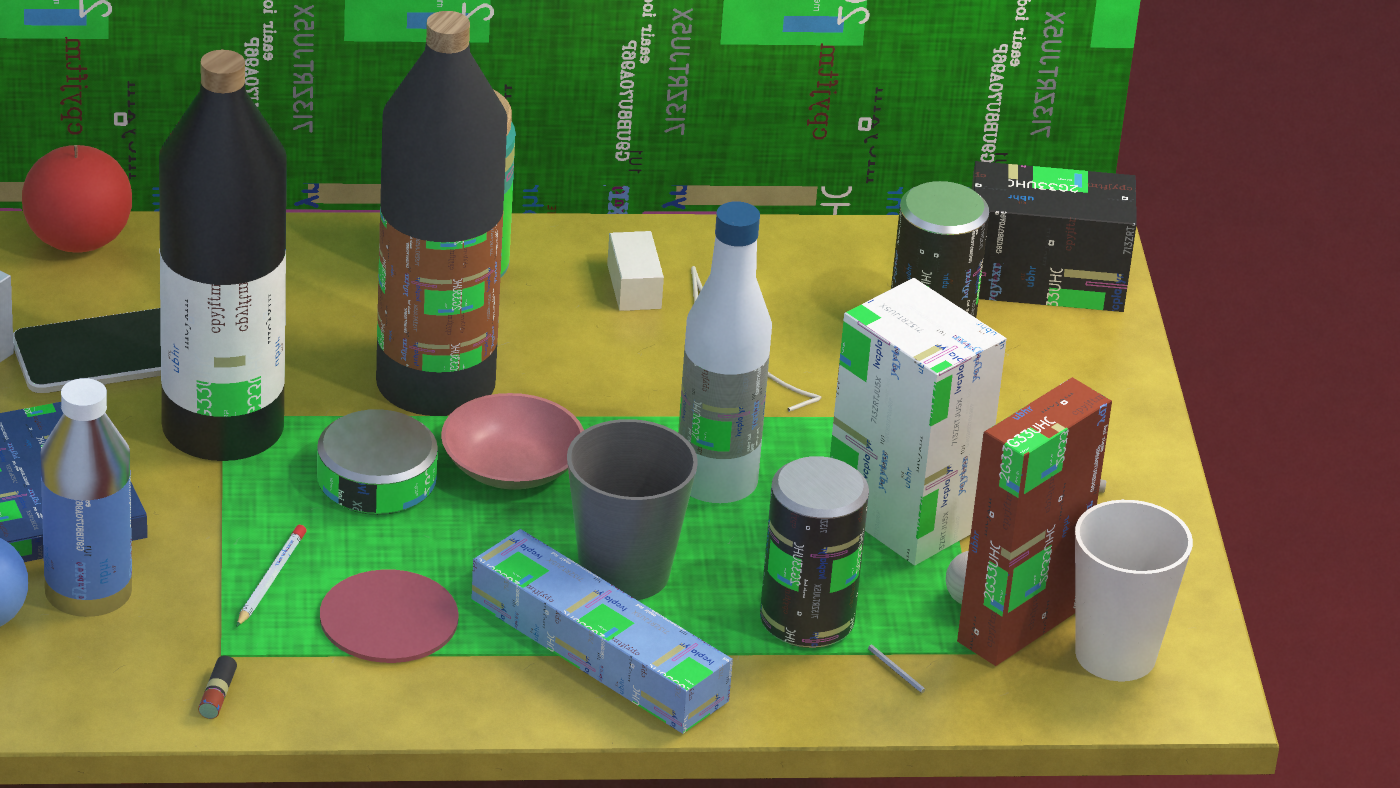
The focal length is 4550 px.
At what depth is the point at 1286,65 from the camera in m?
4.961

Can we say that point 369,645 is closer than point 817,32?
Yes

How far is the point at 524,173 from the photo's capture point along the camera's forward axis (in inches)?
143.95

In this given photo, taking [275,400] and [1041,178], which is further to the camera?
[1041,178]

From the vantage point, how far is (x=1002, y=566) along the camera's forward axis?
307.4cm

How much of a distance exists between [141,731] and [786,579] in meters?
0.447

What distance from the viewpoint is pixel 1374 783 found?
4025 millimetres

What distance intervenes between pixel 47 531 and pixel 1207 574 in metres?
0.814

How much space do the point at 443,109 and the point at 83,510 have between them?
381mm

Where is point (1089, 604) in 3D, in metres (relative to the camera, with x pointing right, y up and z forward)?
(0.264, -0.143, 3.088)

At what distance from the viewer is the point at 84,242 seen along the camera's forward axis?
134.44 inches

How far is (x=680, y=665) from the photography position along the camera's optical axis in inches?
119.82

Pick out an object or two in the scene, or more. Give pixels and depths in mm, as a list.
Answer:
- battery (217, 687): 3037 mm
- bottle (222, 271): 3151 mm

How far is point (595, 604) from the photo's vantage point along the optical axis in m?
3.089

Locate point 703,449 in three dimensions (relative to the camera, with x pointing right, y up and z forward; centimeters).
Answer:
(0.2, -3.9, 322.2)

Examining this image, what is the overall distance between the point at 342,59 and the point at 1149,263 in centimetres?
130.6

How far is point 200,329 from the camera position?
318.3cm

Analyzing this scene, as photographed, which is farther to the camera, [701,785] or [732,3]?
[701,785]
